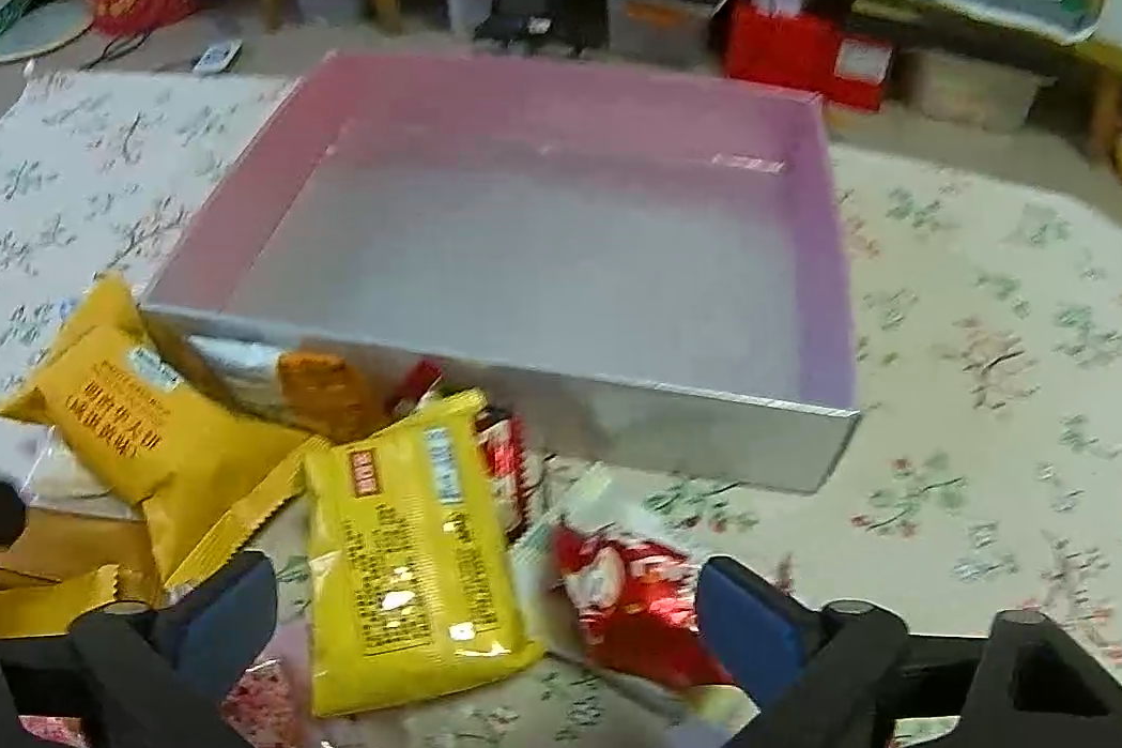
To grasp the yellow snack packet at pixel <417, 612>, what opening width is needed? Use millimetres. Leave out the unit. 51
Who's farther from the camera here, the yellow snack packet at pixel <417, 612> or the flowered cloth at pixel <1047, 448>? flowered cloth
